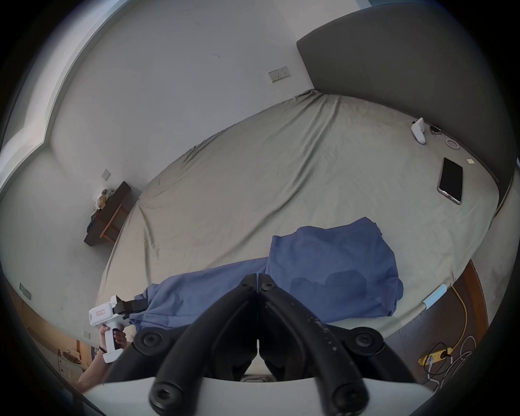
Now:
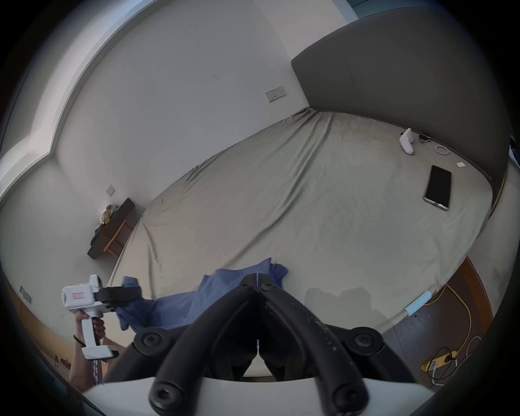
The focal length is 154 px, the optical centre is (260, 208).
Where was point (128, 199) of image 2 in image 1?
[124, 182]
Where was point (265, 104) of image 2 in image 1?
[268, 84]
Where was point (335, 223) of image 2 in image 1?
[351, 207]
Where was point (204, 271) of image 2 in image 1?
[205, 257]
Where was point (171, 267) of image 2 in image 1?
[169, 253]
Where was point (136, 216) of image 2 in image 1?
[132, 199]
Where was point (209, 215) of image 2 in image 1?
[209, 196]
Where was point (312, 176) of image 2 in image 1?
[322, 157]
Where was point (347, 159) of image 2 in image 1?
[359, 142]
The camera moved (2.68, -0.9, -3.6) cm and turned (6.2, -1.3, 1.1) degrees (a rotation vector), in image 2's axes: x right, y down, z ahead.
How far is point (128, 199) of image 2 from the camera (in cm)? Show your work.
In image 1: (124, 182)
Lens distortion: too large to triangulate
Depth ~ 146.9 cm
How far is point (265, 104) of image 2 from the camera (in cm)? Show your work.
In image 1: (268, 84)
Lens distortion: too large to triangulate
Depth ~ 117.7 cm
